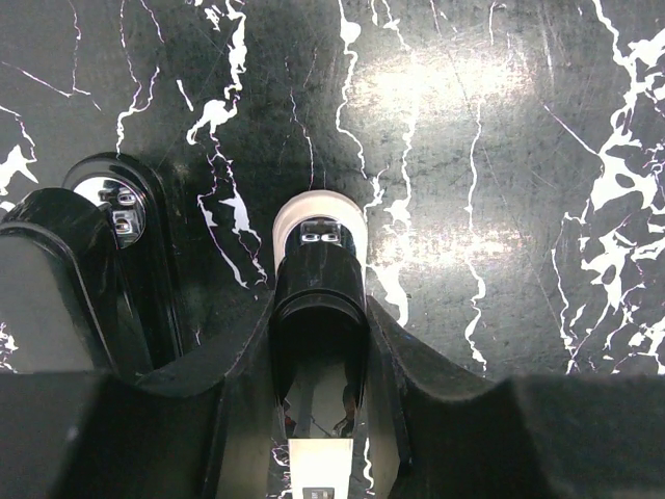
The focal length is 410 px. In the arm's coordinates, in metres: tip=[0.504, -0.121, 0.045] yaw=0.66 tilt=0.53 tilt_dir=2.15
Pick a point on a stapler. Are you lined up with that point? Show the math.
Stapler: pixel (319, 276)
Where the gripper would land: (319, 302)
Offset right in the image: about -0.001 m
Offset up in the image: about 0.021 m
Image right, in the arm's axes = (cos(yaw), sin(yaw)) = (cos(0.66), sin(0.66)) = (0.790, 0.613)
Image up, in the arm's axes = (-sin(yaw), cos(yaw)) = (-0.613, 0.790)
Move = offset right * image right + offset up * image up = -0.001 * (0.790, 0.613) + 0.021 * (-0.613, 0.790) = (-0.014, 0.016) m
New position = tip + move = (0.504, -0.121) + (-0.014, 0.016) = (0.490, -0.105) m
Distance to move = sqrt((-0.014)^2 + 0.016^2) = 0.021 m
Lined up (within 0.02 m)? 0.021 >= 0.02, so no
